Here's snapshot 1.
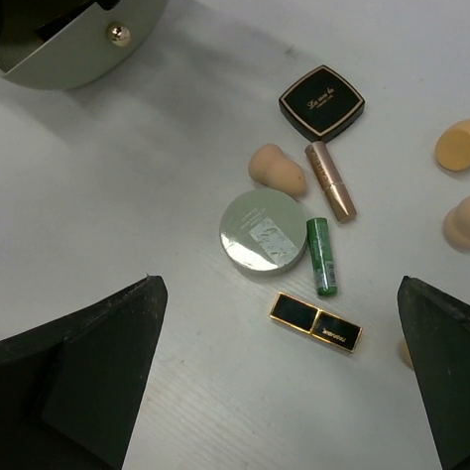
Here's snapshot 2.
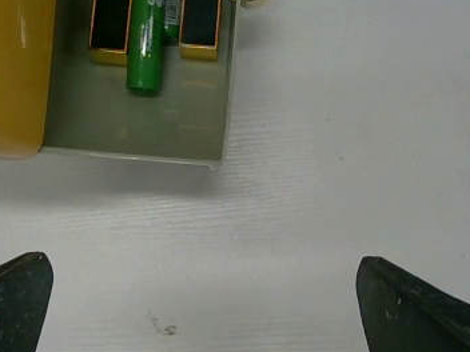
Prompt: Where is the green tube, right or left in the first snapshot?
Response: right

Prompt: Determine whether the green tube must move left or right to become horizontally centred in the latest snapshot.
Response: right

